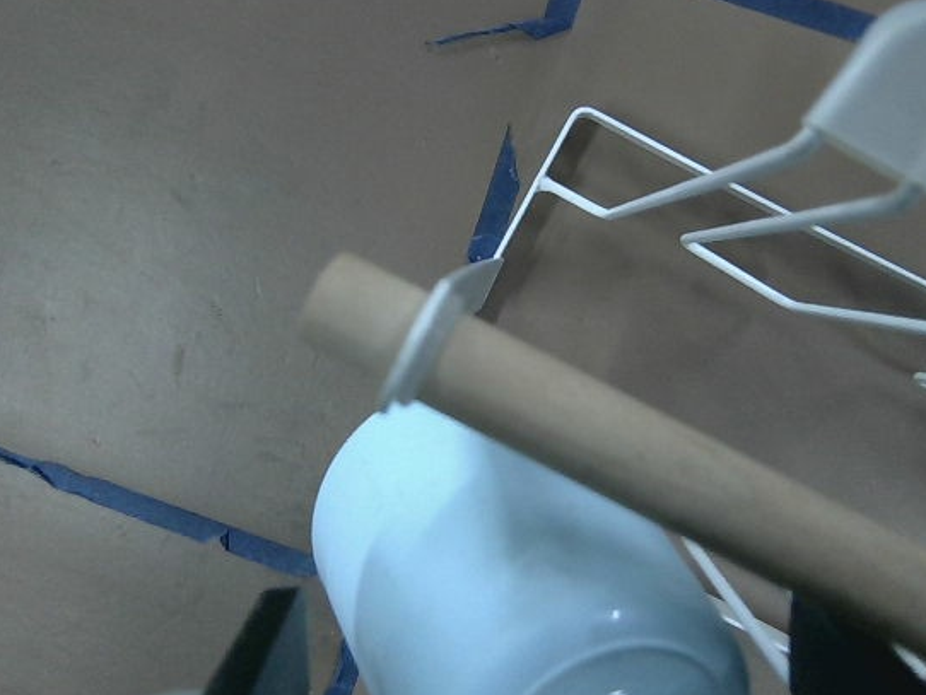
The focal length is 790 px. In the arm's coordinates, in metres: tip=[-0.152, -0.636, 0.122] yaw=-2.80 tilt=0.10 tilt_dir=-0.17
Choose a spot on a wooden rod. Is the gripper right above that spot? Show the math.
Wooden rod: at (653, 438)
Going straight down, the gripper lands at: (545, 609)
Error right in the picture ≈ 0.016 m
Error up in the picture ≈ 0.044 m
Picture right, in the arm's axes = (cos(yaw), sin(yaw)) = (cos(-2.80), sin(-2.80)) = (-0.942, -0.335)
Picture up, in the arm's axes = (-sin(yaw), cos(yaw)) = (0.335, -0.942)
Move = error right * picture right + error up * picture up = 0.016 * (-0.942, -0.335) + 0.044 * (0.335, -0.942) = (0.000, -0.047) m
Target = tip + move = (-0.152, -0.636) + (0.000, -0.047) = (-0.152, -0.683) m
Distance to move = sqrt(0.000^2 + (-0.047)^2) = 0.047 m
Lined up (within 0.02 m)? 0.047 >= 0.02, so no
